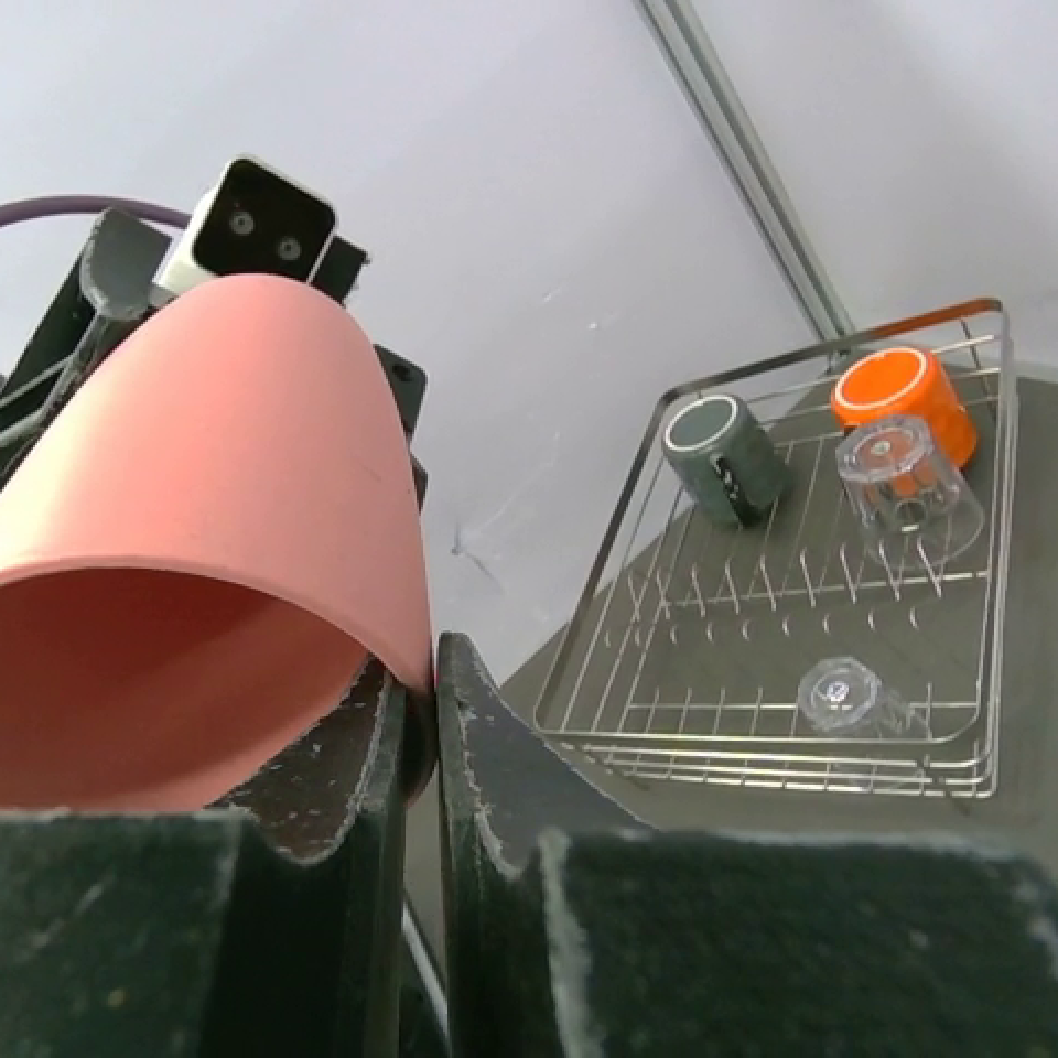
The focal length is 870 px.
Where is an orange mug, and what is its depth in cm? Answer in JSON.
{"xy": [900, 380], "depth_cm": 66.7}
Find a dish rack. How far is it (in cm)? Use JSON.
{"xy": [699, 627], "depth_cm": 74.9}
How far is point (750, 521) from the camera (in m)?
0.786
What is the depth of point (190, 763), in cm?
16.2
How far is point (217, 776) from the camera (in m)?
0.162
